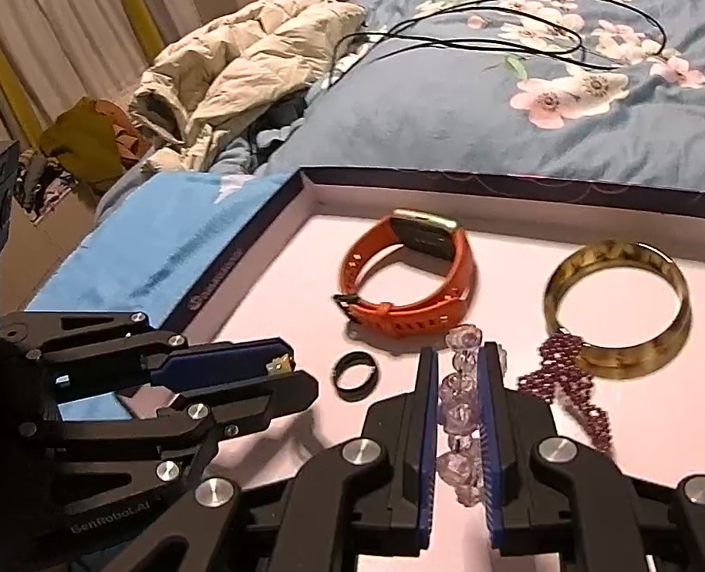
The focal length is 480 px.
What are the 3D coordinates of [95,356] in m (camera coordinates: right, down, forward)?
(-0.105, 0.029, 0.169)

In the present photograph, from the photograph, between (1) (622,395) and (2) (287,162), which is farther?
(2) (287,162)

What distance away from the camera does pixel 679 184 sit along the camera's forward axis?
31.2 cm

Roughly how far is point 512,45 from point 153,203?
44.5 cm

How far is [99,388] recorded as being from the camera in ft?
0.57

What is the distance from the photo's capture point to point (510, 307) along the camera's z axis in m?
0.20

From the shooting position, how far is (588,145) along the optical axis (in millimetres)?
390

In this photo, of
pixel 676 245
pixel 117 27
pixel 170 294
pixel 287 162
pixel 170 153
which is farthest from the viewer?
pixel 117 27

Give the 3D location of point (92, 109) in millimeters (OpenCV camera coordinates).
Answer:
(-1205, -734, 1789)

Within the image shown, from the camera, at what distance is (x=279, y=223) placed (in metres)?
0.30

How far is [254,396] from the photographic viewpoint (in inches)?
6.79

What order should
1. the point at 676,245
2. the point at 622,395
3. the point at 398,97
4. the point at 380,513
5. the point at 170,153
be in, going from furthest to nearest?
the point at 170,153, the point at 398,97, the point at 676,245, the point at 622,395, the point at 380,513

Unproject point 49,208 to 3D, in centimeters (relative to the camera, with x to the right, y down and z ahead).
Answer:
(-134.2, -29.0, 173.9)

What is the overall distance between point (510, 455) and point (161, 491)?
97 mm

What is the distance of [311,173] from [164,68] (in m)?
0.66

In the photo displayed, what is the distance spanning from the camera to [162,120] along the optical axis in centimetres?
74.6

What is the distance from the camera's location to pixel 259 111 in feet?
2.56

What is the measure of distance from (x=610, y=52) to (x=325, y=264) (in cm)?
51.8

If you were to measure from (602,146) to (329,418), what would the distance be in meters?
0.35

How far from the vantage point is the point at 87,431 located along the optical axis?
12.7 cm

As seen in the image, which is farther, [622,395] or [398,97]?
[398,97]

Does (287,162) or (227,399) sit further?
(287,162)

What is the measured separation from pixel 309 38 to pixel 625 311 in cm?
84.0
